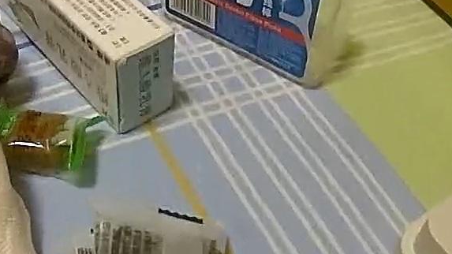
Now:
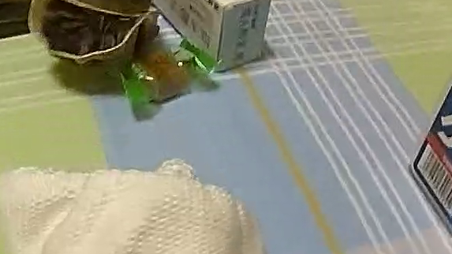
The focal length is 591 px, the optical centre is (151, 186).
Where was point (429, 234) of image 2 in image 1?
out of view
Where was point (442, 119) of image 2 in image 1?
moved
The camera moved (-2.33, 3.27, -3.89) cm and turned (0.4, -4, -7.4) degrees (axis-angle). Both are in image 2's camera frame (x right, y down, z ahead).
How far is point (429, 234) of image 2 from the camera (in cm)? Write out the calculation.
Match in image 1: out of view, so can't triangulate
Estimated depth ~ 20.8 cm
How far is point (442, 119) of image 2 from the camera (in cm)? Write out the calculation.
Match in image 1: it moved, so can't triangulate
Estimated depth ~ 19.5 cm
